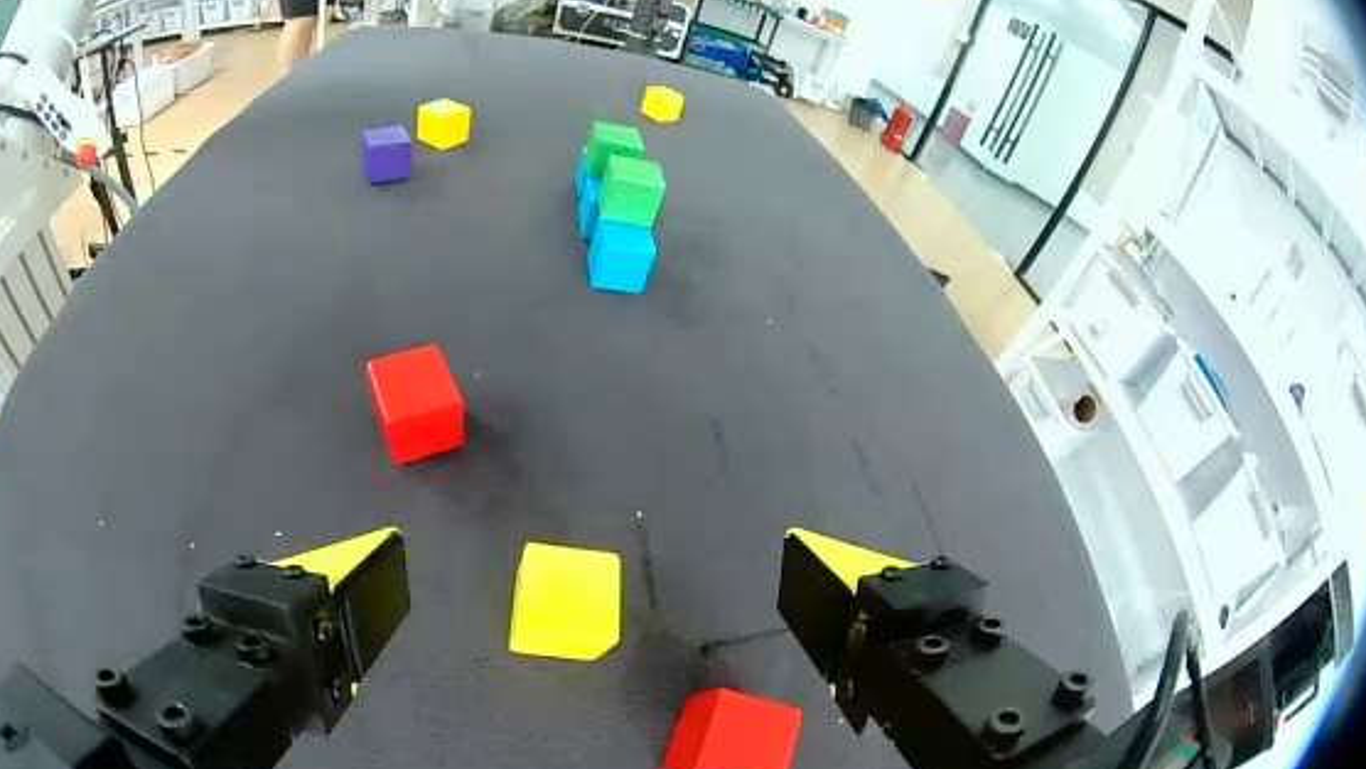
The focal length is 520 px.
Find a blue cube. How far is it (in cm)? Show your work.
Location: (622, 256)
Endpoints: (615, 290), (628, 225)
Span in pixels = sqrt((628 - 615)^2 + (290 - 225)^2) = 66 px
Real span ≈ 3.7 cm
Depth = focal length * real span / span in pixels = 520 * 3.7 / 66 = 29.2 cm
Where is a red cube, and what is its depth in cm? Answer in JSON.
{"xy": [418, 404], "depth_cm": 17.5}
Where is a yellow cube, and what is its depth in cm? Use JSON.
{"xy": [566, 588], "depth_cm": 14.2}
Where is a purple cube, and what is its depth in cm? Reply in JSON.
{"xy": [386, 146], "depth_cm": 30.0}
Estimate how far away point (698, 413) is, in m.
0.24
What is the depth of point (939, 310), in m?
0.39
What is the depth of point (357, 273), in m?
0.25
